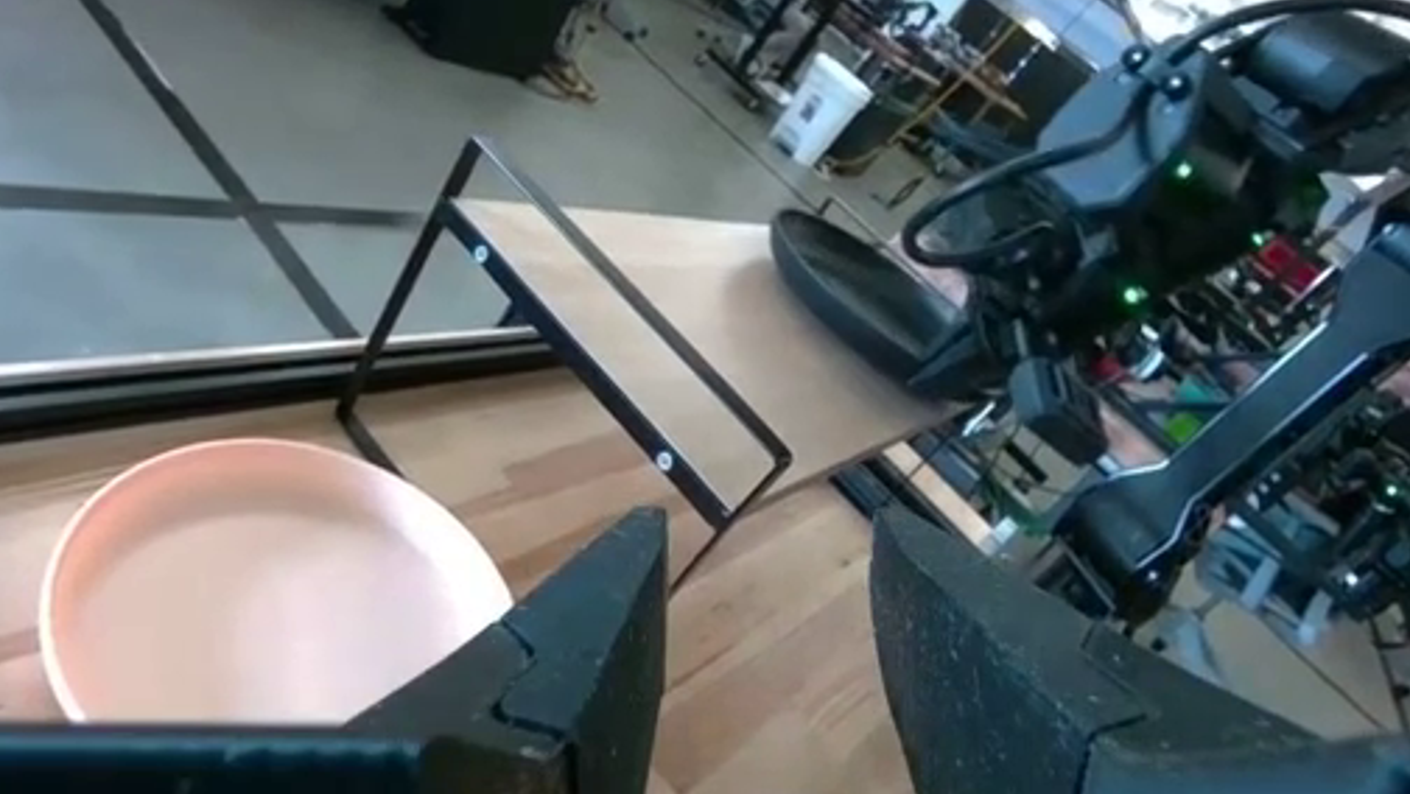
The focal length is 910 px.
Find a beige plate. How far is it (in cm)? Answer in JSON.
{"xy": [267, 582], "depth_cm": 38.5}
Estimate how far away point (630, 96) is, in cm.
470.8
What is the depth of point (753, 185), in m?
4.614
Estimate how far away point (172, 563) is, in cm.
36.5
